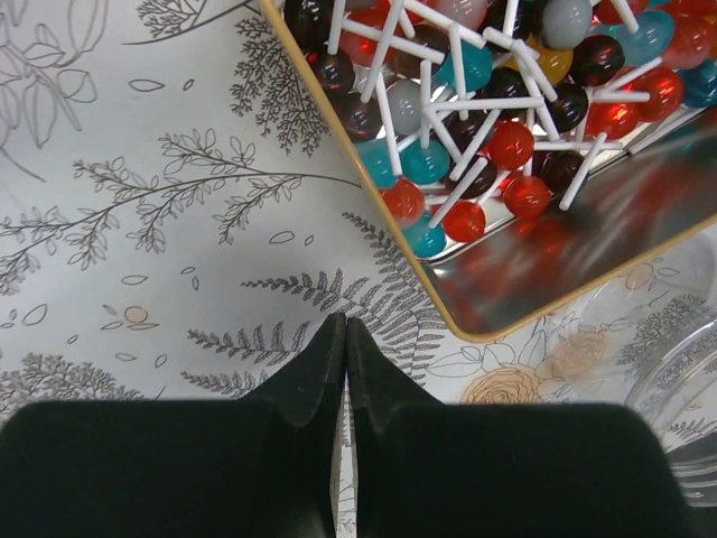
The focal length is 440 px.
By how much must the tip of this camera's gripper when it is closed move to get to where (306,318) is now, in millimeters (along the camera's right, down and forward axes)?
(-15, -1, 16)

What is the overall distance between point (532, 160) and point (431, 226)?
39 millimetres

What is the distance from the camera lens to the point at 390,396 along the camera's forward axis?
0.268ft

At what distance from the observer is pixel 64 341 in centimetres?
15.4

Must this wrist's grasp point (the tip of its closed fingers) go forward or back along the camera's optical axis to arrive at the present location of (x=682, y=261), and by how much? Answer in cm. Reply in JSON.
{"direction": "forward", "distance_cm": 3.4}

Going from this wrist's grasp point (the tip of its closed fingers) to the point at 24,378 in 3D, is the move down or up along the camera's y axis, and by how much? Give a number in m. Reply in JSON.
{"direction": "down", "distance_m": 0.020}

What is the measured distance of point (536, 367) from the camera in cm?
19.8

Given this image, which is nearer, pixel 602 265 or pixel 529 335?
pixel 602 265

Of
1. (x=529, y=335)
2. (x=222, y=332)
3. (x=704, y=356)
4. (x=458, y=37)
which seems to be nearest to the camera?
(x=458, y=37)

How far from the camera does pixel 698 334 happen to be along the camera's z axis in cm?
20.6

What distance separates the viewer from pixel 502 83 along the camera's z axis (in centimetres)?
12.0

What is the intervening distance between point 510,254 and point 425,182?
3.7 centimetres

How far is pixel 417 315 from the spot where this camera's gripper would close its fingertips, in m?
0.04

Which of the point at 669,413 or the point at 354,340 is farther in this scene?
the point at 669,413

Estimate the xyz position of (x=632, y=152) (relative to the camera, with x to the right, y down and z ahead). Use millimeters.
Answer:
(97, -41, 150)

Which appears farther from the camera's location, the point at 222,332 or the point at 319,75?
the point at 222,332

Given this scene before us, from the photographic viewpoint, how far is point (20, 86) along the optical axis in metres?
0.12

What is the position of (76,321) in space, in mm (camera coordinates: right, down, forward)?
(-95, 17, 151)

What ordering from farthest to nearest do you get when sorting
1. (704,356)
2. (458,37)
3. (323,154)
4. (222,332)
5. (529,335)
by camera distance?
(704,356) → (529,335) → (222,332) → (323,154) → (458,37)

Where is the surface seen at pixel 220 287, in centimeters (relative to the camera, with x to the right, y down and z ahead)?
(-4.5, 0.5, 15.4)

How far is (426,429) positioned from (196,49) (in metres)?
0.12

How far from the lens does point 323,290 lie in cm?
16.1

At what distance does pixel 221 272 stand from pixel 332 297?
4.1 cm

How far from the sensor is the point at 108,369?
162 mm

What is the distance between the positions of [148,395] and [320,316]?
75 mm

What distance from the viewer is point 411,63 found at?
4.51 inches

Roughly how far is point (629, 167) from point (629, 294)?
0.07 m
